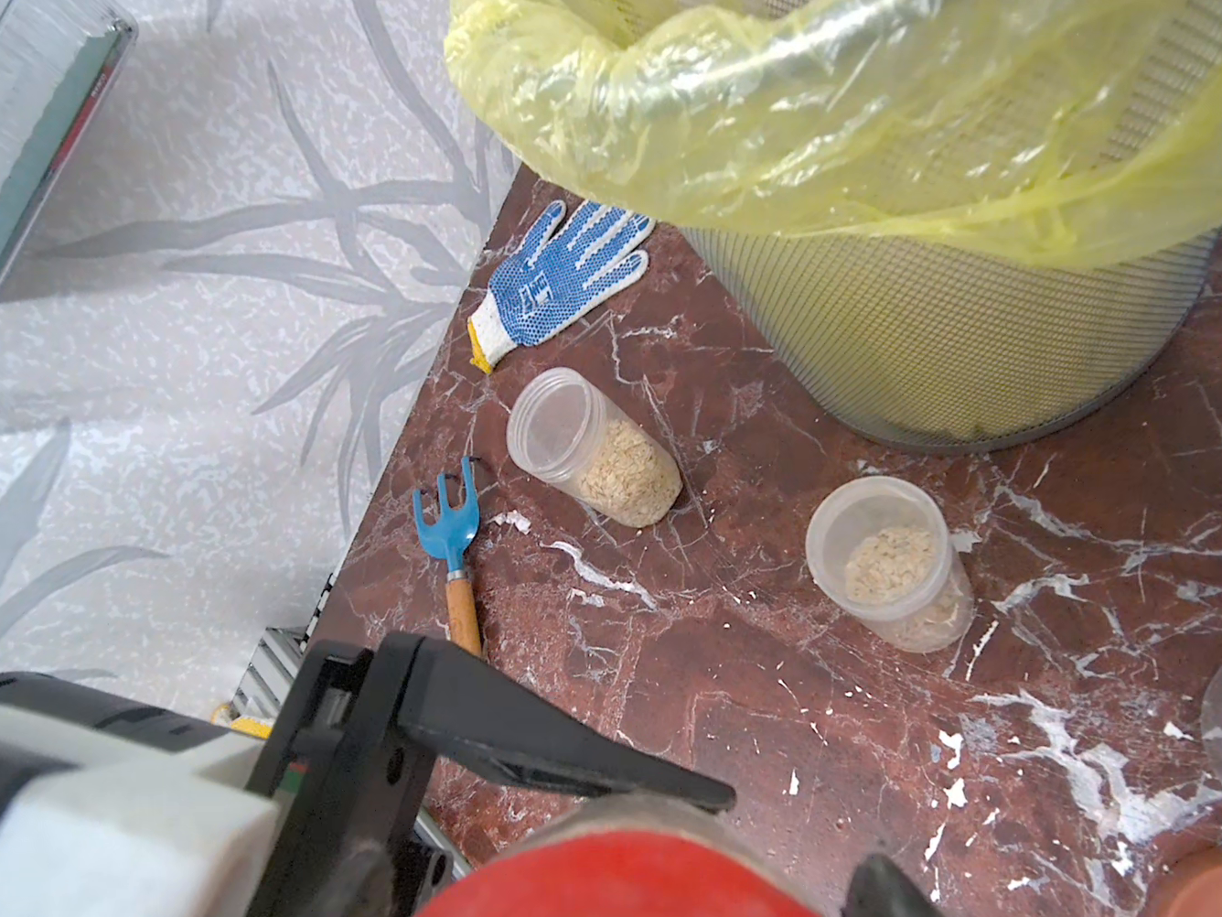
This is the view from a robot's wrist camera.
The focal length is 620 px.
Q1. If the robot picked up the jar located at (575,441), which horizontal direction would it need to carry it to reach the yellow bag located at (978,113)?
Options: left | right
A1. right

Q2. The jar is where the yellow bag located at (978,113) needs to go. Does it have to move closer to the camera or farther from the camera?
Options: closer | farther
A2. farther

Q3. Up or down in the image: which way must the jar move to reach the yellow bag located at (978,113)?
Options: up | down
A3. up

